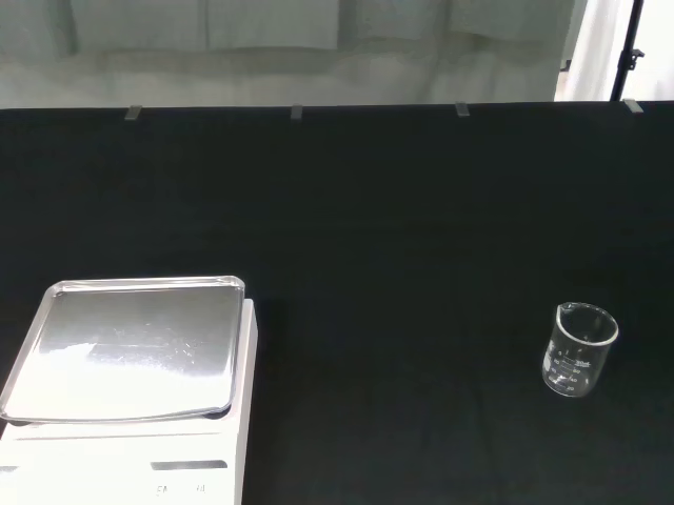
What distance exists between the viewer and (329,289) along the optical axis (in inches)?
28.65

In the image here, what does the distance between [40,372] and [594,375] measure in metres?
0.489

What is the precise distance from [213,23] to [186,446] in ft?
2.814

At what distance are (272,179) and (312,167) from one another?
0.205 feet

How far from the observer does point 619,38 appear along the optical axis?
125.2 centimetres

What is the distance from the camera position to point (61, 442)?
0.516 meters

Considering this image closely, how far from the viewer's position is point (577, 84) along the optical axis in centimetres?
140.8

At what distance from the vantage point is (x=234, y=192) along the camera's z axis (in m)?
0.878

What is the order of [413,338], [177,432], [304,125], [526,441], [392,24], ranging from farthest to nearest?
[392,24]
[304,125]
[413,338]
[526,441]
[177,432]

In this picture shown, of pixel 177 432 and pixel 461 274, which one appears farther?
pixel 461 274

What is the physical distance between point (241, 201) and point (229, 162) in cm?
10.3

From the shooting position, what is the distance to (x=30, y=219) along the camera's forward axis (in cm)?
83.0

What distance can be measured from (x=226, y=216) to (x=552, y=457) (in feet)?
1.591

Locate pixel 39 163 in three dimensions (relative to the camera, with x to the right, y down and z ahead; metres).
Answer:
(-0.431, -0.129, 0.932)

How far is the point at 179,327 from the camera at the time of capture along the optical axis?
0.585 metres

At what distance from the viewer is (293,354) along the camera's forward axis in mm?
654

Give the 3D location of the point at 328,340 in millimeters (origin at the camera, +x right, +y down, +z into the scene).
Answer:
(-12, 91, 669)

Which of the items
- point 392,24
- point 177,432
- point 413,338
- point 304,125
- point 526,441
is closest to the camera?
point 177,432

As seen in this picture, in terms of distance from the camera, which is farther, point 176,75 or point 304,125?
point 176,75

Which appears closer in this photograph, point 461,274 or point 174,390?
point 174,390

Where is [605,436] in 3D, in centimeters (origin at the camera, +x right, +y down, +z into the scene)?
(23.6, 16.3, 57.9)

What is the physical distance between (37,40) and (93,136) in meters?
0.279

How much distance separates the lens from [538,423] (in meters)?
0.589
